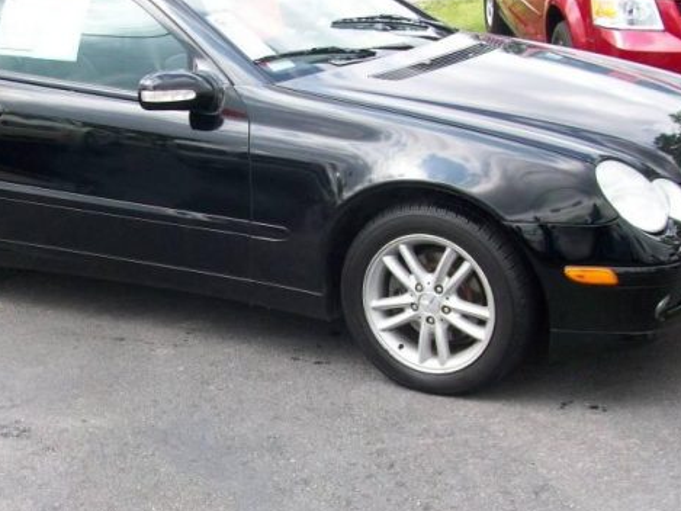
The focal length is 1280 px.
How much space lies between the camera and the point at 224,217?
4.84m

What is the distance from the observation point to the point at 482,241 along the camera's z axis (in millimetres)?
4357

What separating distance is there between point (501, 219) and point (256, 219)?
0.98 meters

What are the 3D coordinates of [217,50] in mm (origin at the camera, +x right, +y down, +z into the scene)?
(-477, -795, 4938)

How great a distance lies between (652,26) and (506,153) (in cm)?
351

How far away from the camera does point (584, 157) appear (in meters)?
4.33

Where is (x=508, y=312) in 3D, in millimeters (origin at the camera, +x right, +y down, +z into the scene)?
(567, 193, 4373)

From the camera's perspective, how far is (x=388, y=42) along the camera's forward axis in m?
5.50

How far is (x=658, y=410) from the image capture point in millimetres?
4394

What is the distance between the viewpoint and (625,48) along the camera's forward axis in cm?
750

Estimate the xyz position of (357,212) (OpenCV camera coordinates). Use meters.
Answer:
(0.06, -0.15, 4.63)

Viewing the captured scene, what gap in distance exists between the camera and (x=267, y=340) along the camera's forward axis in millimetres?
5263

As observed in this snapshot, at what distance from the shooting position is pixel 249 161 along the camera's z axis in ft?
15.6

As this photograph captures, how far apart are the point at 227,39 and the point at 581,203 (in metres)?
1.58

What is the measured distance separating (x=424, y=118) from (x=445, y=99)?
20cm

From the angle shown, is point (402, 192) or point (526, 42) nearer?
point (402, 192)

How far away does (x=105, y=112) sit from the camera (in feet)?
16.6

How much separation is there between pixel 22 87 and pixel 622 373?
2665mm

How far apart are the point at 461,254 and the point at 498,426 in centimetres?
59

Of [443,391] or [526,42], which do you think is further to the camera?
[526,42]
